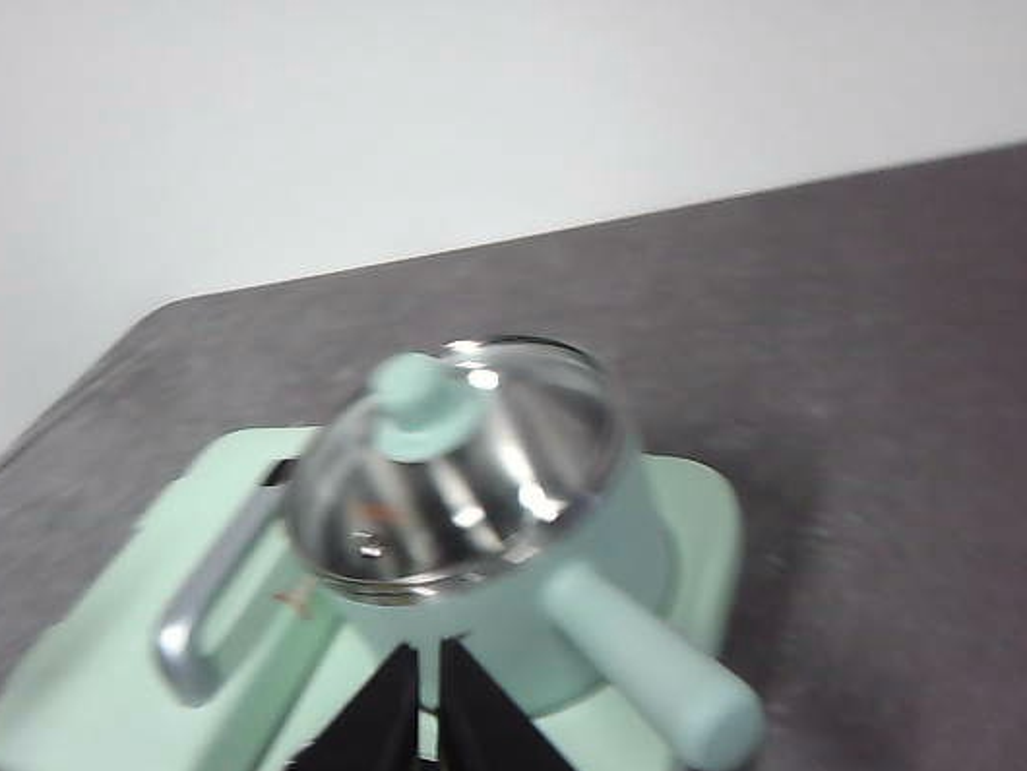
Question: Suppose the image were accidentally flipped horizontally. Would the lid at [475, 450] then show up to the right or left of the chrome handle at [190, 673]?
a) right
b) left
Answer: b)

Question: As the camera sees it, on which side, left or right, is the lid at [475, 450] free to be touched without a sideways swipe also catching the chrome handle at [190, 673]?
a) right
b) left
Answer: a)

